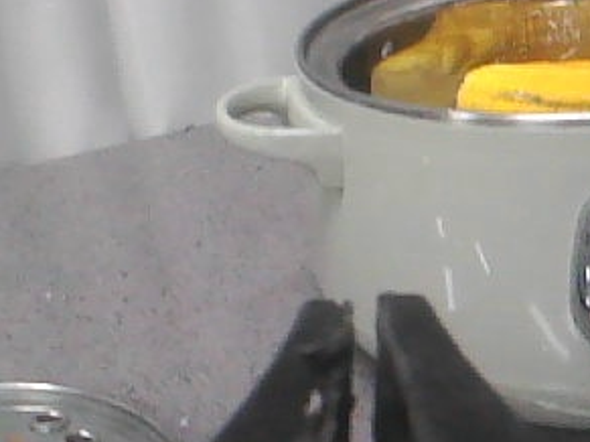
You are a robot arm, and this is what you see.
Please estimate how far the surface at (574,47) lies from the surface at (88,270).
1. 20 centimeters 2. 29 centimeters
2
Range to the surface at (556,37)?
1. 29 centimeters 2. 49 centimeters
2
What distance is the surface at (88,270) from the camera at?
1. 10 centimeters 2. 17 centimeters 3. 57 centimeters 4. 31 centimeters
3
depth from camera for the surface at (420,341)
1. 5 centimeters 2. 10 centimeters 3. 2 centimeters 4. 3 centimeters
2
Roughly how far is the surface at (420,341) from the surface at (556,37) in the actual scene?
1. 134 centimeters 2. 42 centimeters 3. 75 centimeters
2
